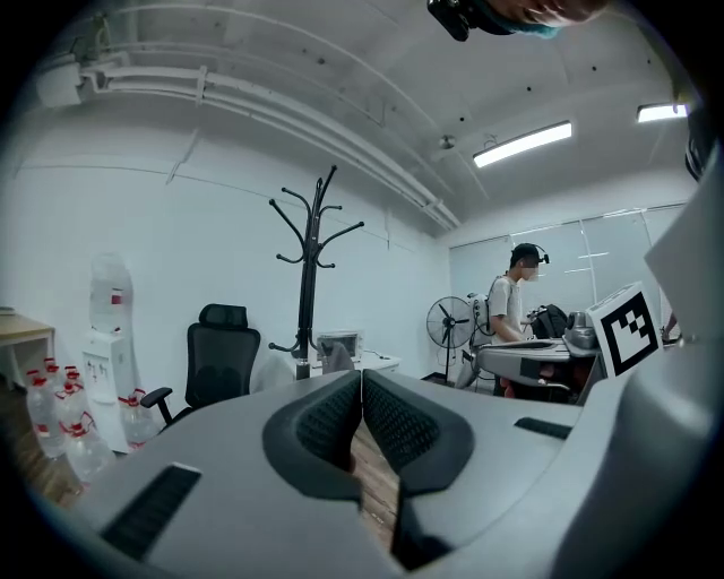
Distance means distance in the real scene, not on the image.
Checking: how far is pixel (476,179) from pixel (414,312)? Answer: 8.0 feet
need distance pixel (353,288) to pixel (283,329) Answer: 3.0 feet
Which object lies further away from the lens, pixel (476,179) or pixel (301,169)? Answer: pixel (476,179)
